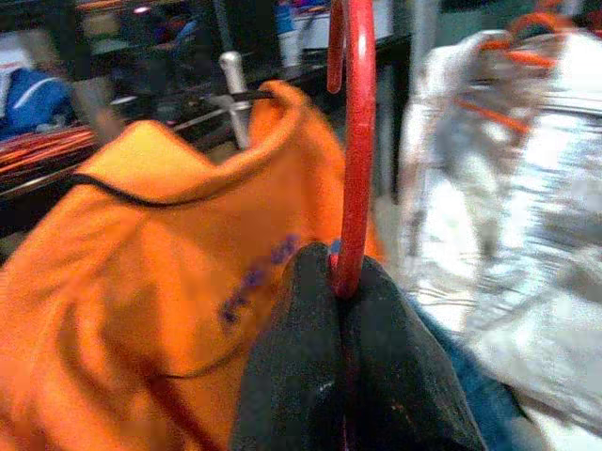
### Please give distance of the spot at column 427, row 175 from the spot at column 358, row 303. (in centimetres)
39.8 centimeters

### Please give distance of the spot at column 495, row 167 from the spot at column 363, row 41. (in centimetres)
39.6 centimeters

### Please give distance of the spot at column 466, row 212 from the spot at column 396, row 336. (in centimetres)
40.4 centimeters

### the spot at column 396, row 336 further than 4 centimeters from cam
(Y/N)
Y

### What's the range from the camera to the spot at column 358, row 303 in centimetres?
7.0 centimeters

### Which has more distance from the camera: the spot at column 363, row 41 or the spot at column 427, row 175?
The spot at column 427, row 175

